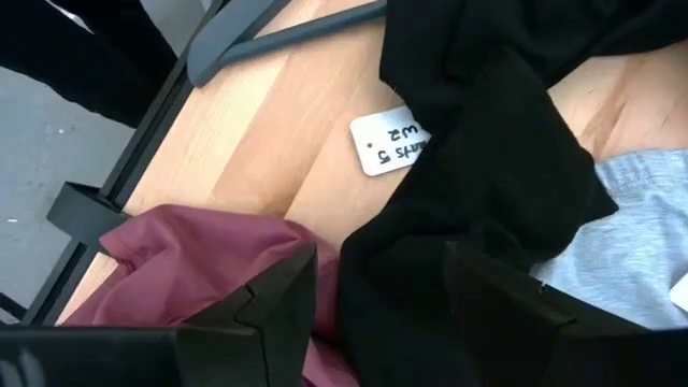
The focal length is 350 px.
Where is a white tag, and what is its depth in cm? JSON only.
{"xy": [389, 140], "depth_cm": 19.9}
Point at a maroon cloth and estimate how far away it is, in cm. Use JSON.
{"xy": [204, 258], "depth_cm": 19.2}
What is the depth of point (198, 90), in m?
0.215
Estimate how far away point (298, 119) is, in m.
0.208
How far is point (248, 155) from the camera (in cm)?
20.8
